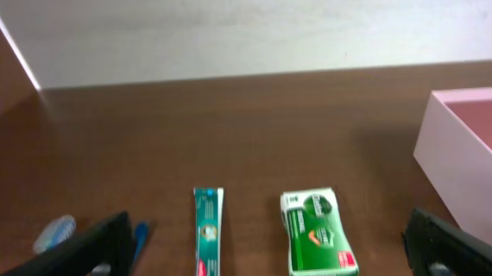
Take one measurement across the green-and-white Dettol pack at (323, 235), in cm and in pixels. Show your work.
Actual span ≈ 4.8 cm
Edges: (289, 239), (343, 233)
Span in the image = √((343 − 289)² + (239 − 233)²) = 54 px
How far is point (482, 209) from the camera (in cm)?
23.6
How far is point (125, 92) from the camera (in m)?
0.592
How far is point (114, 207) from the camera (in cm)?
32.5
